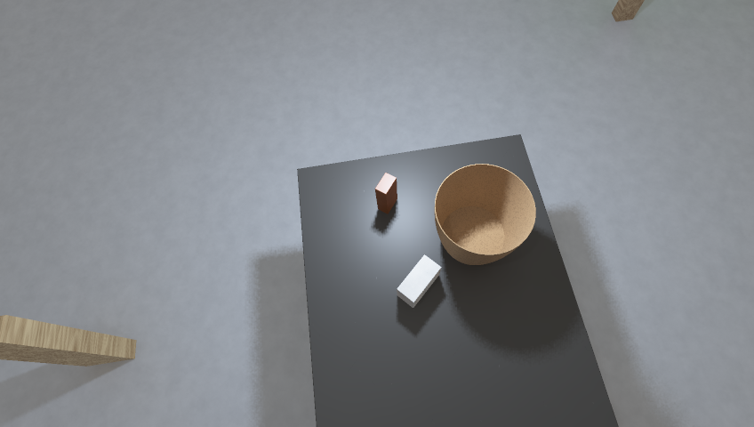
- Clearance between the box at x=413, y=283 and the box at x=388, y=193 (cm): 18
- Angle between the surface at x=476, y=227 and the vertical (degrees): 90
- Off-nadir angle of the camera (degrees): 23
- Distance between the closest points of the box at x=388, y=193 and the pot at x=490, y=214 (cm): 13
